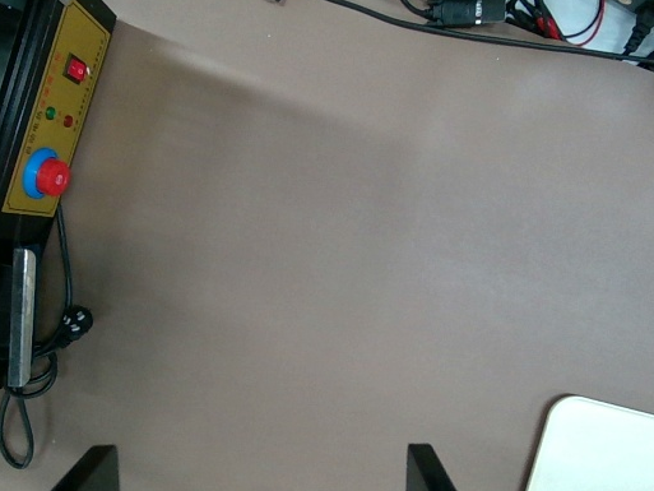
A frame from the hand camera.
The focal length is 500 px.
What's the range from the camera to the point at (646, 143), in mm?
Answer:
597 mm.
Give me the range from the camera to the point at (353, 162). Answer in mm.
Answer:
582 mm.
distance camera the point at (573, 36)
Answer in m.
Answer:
0.594 m.
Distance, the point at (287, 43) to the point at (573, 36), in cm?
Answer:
33.3 cm.
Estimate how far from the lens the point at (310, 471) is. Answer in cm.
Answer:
58.5 cm.
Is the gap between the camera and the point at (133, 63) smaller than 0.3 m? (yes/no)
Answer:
No.
